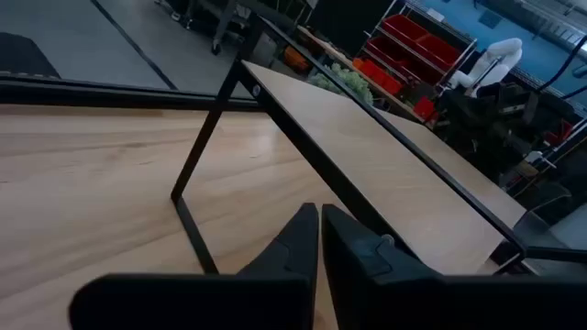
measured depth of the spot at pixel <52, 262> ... 18.5 cm
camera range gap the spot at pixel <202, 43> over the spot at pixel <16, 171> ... 315.6 cm
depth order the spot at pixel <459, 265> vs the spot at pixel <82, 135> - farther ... The spot at pixel <82, 135>
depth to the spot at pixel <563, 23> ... 326.8 cm
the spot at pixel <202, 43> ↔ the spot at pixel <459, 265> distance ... 372.4 cm
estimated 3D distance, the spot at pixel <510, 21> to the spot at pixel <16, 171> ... 463.6 cm
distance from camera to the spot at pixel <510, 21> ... 349.8 cm
